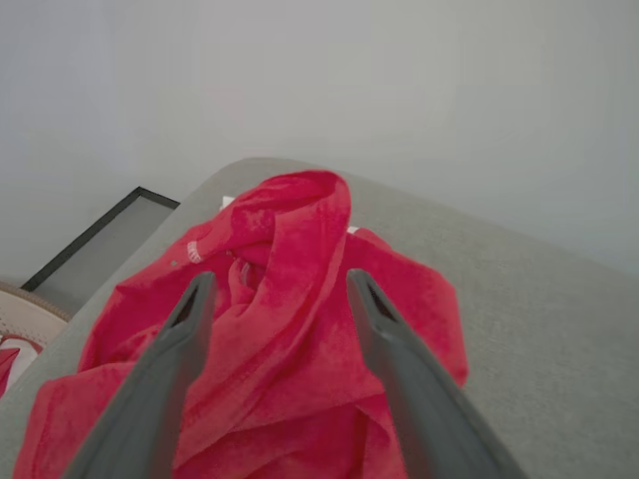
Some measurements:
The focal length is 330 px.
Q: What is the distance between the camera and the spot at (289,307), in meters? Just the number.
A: 0.152
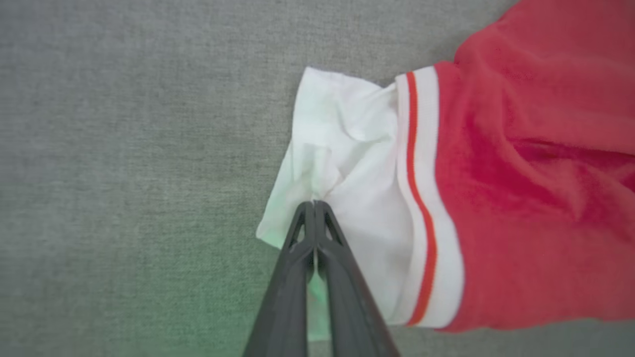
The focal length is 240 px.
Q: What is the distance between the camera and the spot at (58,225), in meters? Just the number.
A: 0.094
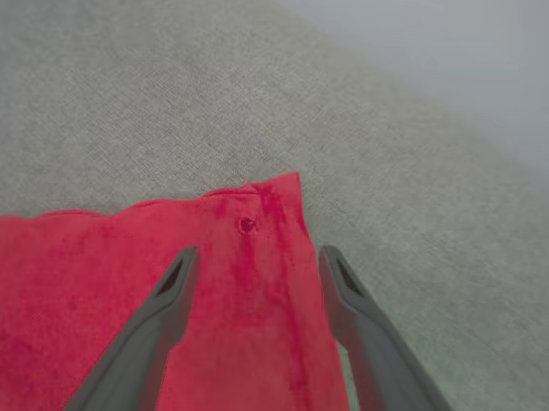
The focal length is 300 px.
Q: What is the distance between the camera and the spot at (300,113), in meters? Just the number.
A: 0.196
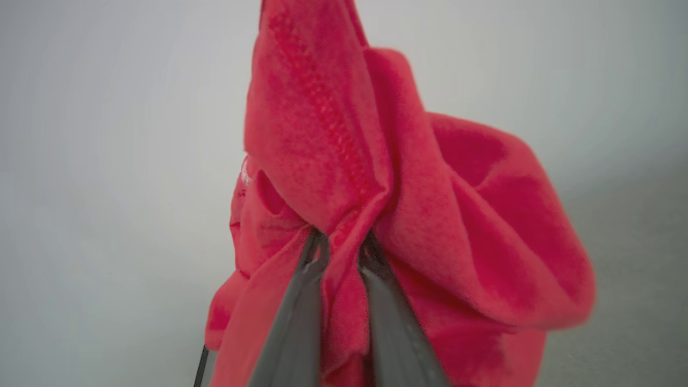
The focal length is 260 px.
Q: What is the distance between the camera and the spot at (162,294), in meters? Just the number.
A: 0.629
